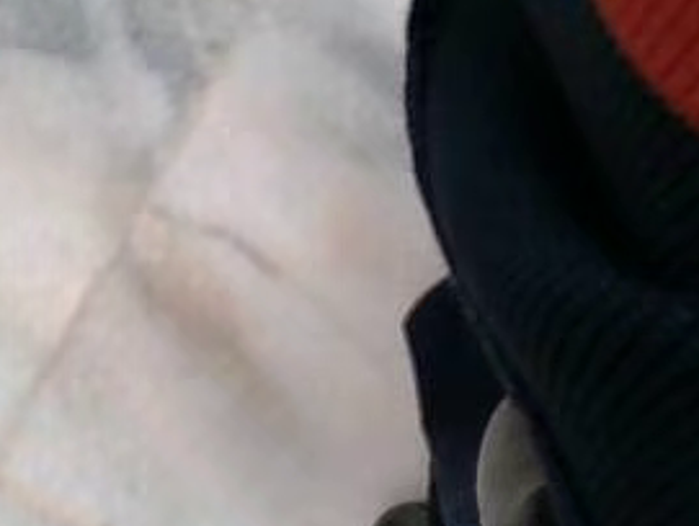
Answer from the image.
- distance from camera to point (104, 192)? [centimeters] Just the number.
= 69.0
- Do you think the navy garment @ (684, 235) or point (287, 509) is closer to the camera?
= navy garment @ (684, 235)
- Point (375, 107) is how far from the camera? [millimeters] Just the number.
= 668
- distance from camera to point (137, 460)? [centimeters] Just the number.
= 65.2
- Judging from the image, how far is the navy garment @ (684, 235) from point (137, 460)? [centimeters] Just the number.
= 62.7
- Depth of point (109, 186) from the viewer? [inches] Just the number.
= 27.2
